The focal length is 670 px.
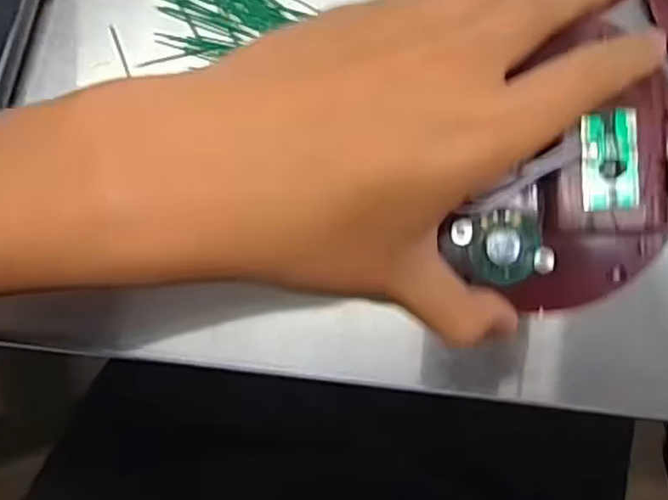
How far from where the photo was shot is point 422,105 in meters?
0.197

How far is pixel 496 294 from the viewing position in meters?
0.252

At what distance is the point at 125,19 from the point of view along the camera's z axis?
1.197ft

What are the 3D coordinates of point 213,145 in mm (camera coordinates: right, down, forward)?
(-30, -28, 192)

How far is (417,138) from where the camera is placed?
197mm

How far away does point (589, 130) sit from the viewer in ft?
0.777

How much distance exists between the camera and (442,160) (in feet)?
0.655

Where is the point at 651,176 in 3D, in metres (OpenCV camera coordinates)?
(0.121, -0.028, 0.236)

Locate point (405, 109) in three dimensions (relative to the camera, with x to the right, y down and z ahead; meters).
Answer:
(0.023, -0.041, 0.196)

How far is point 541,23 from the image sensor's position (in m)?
0.228

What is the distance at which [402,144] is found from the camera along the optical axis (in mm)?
196

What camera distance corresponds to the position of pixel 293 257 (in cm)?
20.5
